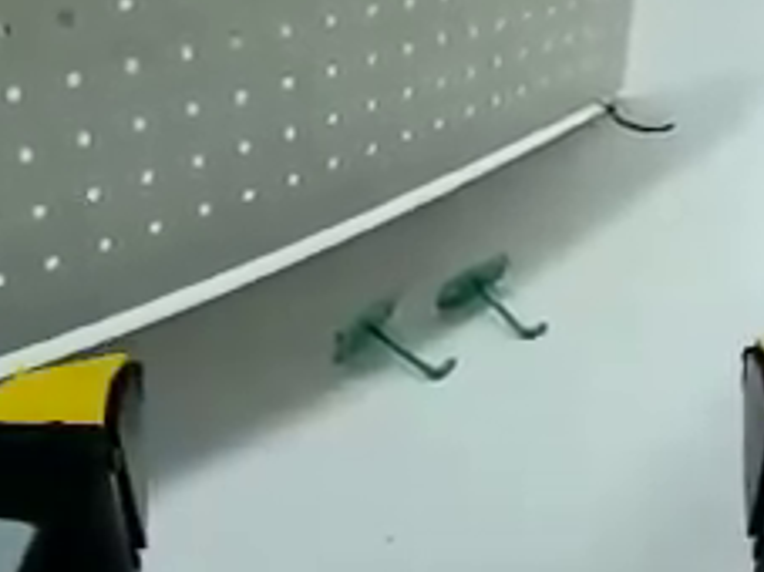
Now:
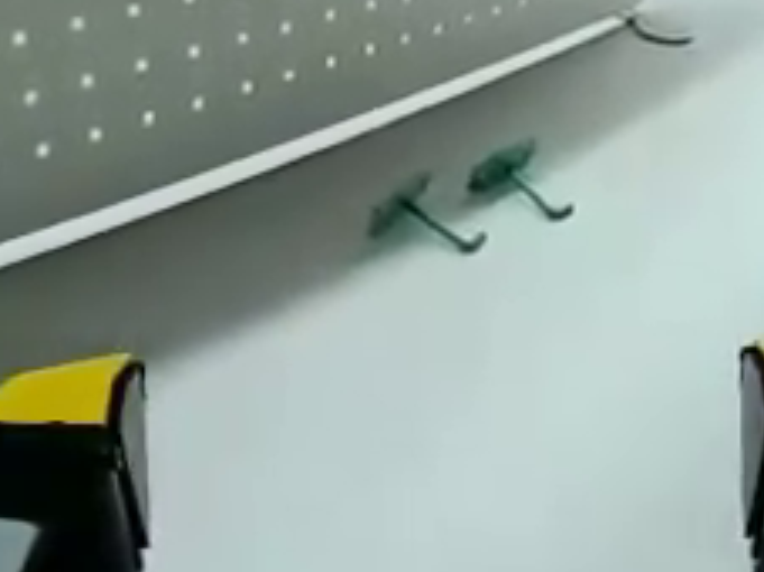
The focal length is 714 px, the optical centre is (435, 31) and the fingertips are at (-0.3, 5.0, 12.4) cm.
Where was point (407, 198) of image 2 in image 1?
[373, 324]
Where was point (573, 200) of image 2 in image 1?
[546, 316]
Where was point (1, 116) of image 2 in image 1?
out of view
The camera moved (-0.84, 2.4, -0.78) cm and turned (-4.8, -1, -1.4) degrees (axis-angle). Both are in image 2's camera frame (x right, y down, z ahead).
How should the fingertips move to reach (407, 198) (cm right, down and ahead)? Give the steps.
Match in image 1: (373, 324)
Lens distortion: too large to triangulate
Depth by eye ≈ 32.6 cm
Right of the camera ≈ -1.3 cm
Down from the camera ≈ 7.8 cm
From the fingertips = (right, down, depth) - fingertips = (-1.3, 7.8, 32.6) - (-0.3, 5.0, 12.4) = (-1.0, 2.8, 20.2) cm
Would the fingertips close on that exact spot? no
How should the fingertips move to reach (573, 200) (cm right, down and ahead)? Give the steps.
Match in image 1: (546, 316)
Lens distortion: too large to triangulate
Depth by eye ≈ 34.9 cm
Right of the camera ≈ 7.0 cm
Down from the camera ≈ 8.5 cm
From the fingertips = (right, down, depth) - fingertips = (7.0, 8.5, 34.9) - (-0.3, 5.0, 12.4) = (7.3, 3.5, 22.5) cm
Would the fingertips close on that exact spot? no
